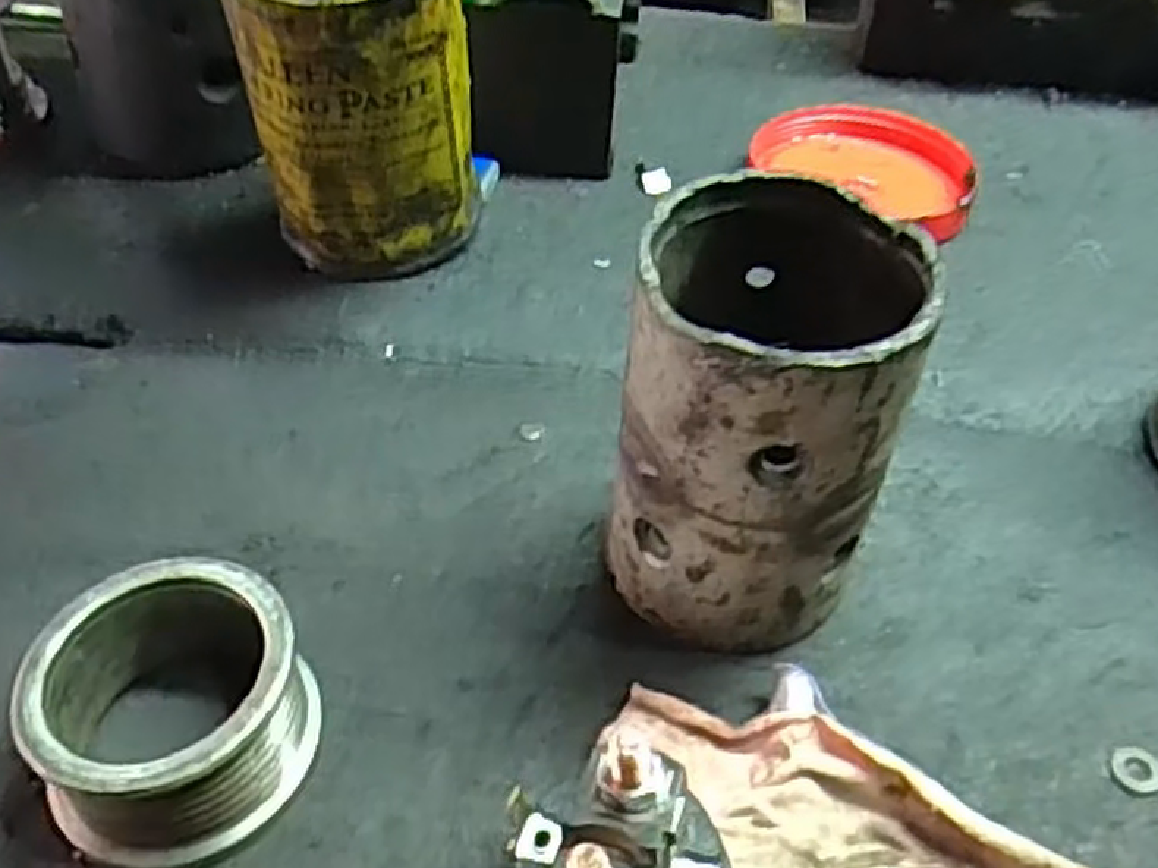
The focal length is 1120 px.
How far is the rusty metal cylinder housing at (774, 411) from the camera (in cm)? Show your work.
Endpoints: (826, 182), (674, 637)
Physical span: about 11.9 cm
Apparent span = sqrt((826 - 674)^2 + (637 - 182)^2) = 480 px
Distance = focal length * physical span / apparent span = 1120 * 11.9 / 480 = 27.8 cm
